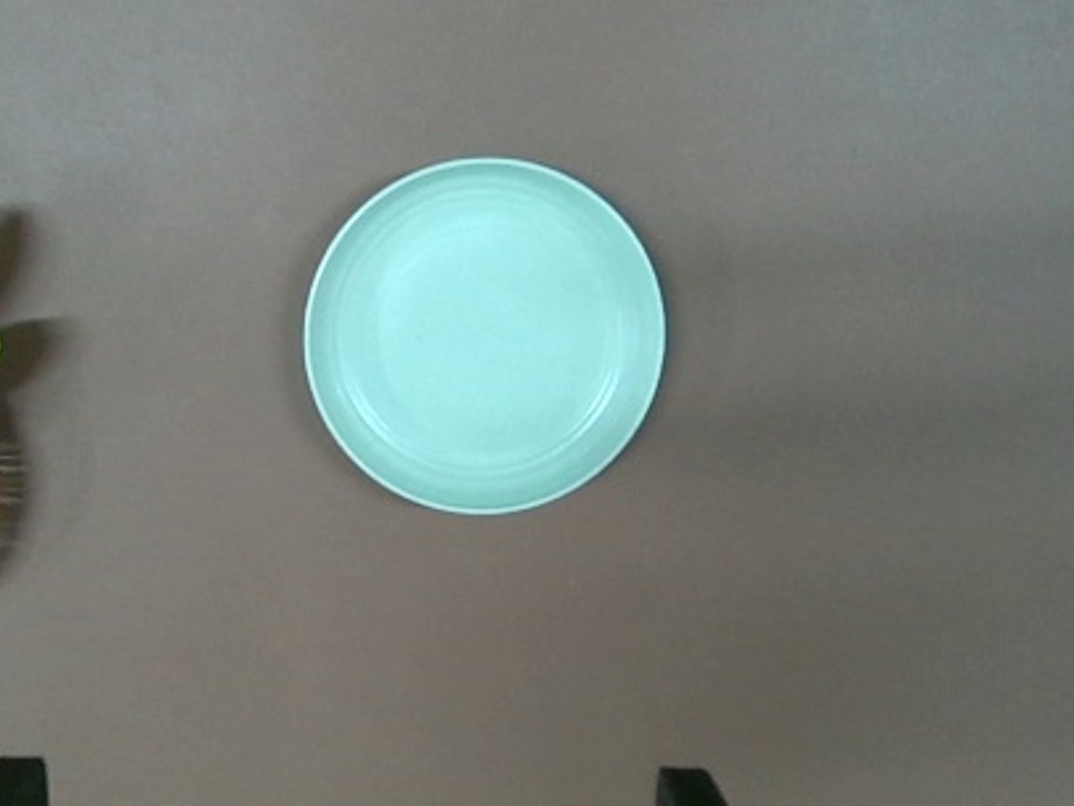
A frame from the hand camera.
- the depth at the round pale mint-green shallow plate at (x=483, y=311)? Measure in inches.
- 23.0in.
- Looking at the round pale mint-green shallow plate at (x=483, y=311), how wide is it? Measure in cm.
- 19.9cm.
